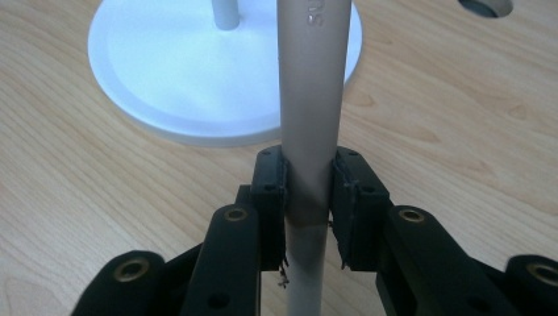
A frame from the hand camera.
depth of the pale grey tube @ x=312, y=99 ~3.0 inches
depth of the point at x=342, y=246 ~3.3 inches
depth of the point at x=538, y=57 ~9.0 inches
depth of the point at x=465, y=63 ~8.9 inches
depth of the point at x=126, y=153 ~7.3 inches
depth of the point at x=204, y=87 ~7.8 inches
